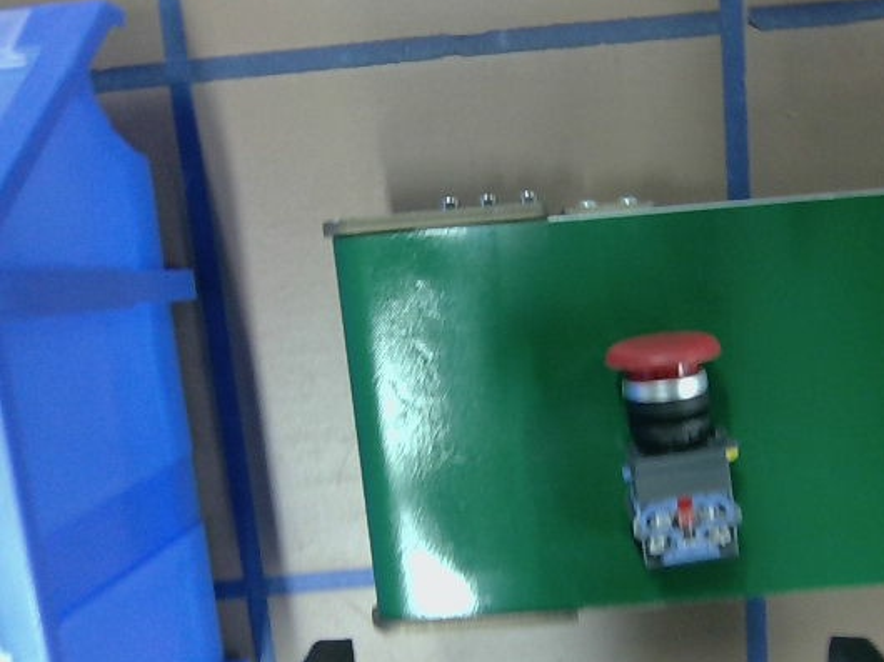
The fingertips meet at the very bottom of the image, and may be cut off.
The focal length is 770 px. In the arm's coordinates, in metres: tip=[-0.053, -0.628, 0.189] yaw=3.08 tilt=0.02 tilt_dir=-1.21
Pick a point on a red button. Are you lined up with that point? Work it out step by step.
Red button: at (664, 356)
Where the gripper would land: (577, 497)
Gap right in the picture: about 0.031 m
Gap up in the picture: about 0.054 m
Picture right, in the arm's axes = (cos(yaw), sin(yaw)) = (cos(3.08), sin(3.08)) = (-0.998, 0.062)
Picture up, in the arm's axes = (-sin(yaw), cos(yaw)) = (-0.062, -0.998)
Move = gap right * picture right + gap up * picture up = 0.031 * (-0.998, 0.062) + 0.054 * (-0.062, -0.998) = (-0.034, -0.052) m
Goal = tip + move = (-0.053, -0.628) + (-0.034, -0.052) = (-0.087, -0.680) m
Distance to move = sqrt((-0.034)^2 + (-0.052)^2) = 0.062 m
Lined up (within 0.02 m)? 0.062 >= 0.02, so no
